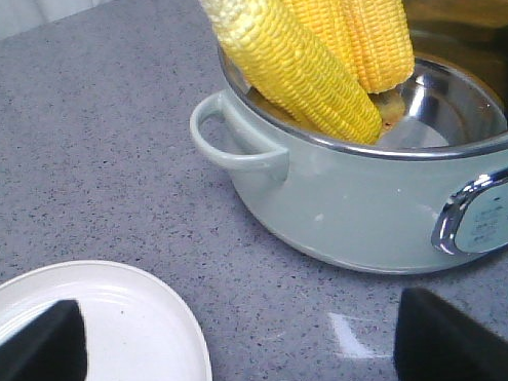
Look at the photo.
Trimming one side off the image so that the pot at (469,172) is cut out, which side goes, the right or left?
right

Does the pot at (469,172) fall inside the right half of the frame?
yes

